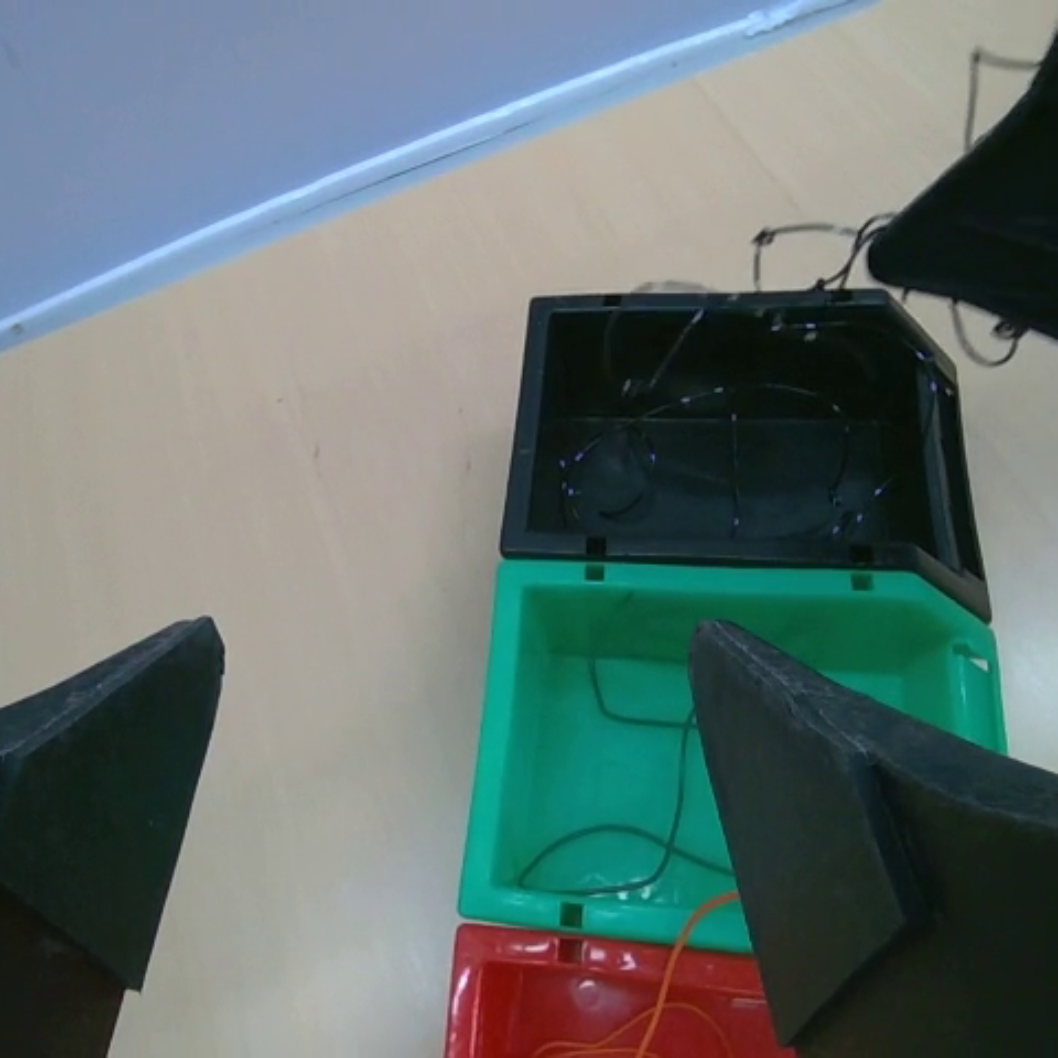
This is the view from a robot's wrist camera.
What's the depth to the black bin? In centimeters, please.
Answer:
I'd estimate 40.3 centimeters.
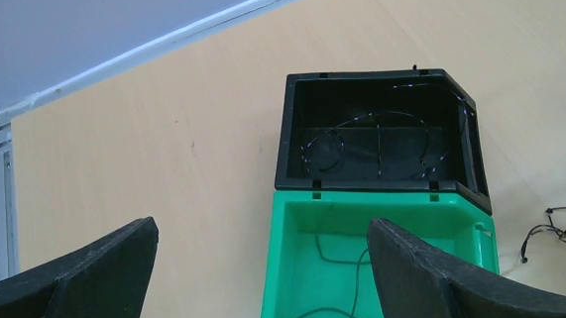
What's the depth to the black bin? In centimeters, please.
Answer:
I'd estimate 40.8 centimeters.
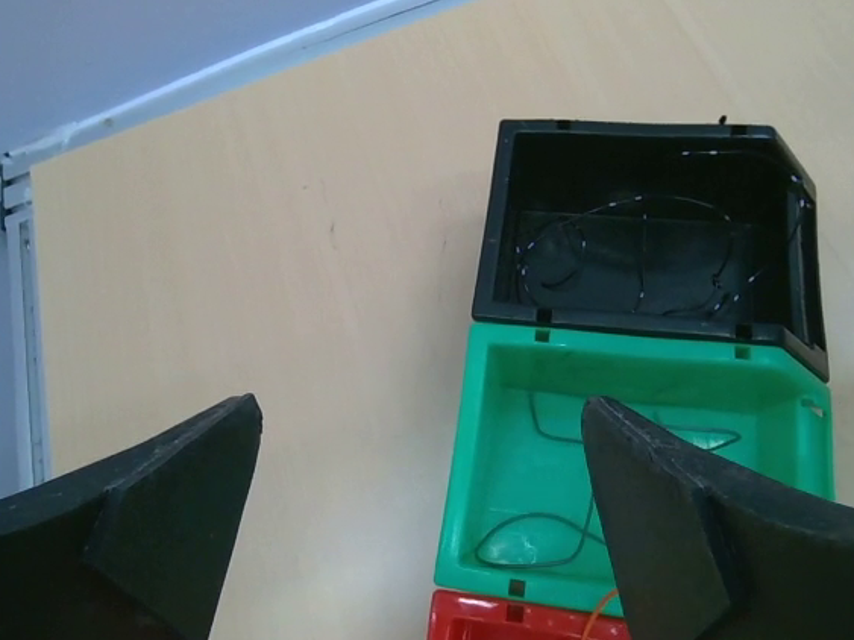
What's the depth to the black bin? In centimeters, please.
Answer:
I'd estimate 36.7 centimeters.
